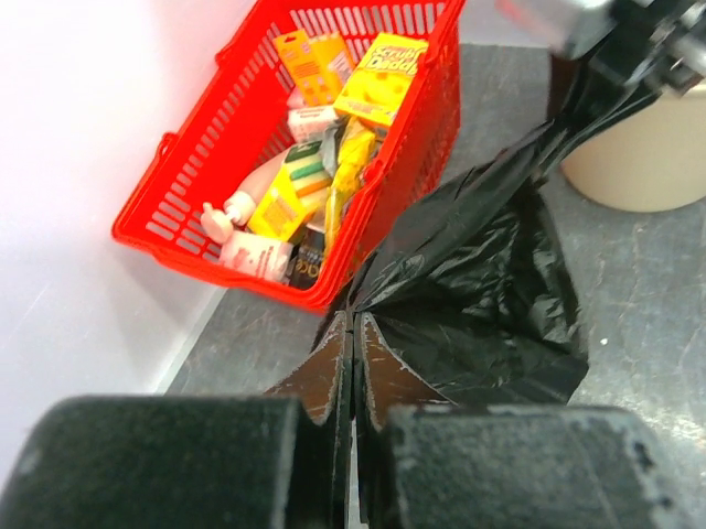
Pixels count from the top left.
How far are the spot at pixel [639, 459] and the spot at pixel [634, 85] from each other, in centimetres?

21.5 cm

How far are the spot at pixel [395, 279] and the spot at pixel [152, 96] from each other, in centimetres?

54.1 cm

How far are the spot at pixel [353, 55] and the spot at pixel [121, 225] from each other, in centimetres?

42.5 cm

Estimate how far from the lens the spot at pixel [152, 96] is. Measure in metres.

0.567 m

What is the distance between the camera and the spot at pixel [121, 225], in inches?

20.7 in

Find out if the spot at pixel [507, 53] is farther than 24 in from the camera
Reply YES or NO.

YES

